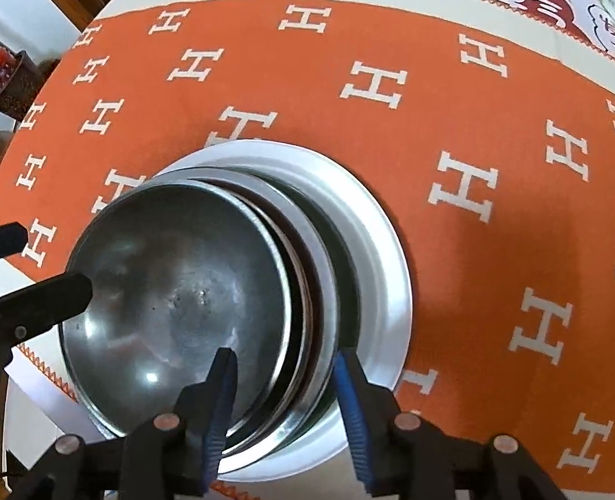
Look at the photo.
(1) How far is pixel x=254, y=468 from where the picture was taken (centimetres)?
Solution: 17.7 cm.
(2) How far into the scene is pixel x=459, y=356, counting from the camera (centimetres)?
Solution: 19.3 cm.
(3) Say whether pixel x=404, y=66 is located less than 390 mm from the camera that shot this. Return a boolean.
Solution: True
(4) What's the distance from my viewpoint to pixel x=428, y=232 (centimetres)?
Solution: 21.5 cm.
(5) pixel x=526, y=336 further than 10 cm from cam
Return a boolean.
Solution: True
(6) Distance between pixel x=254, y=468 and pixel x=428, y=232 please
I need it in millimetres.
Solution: 189 mm.
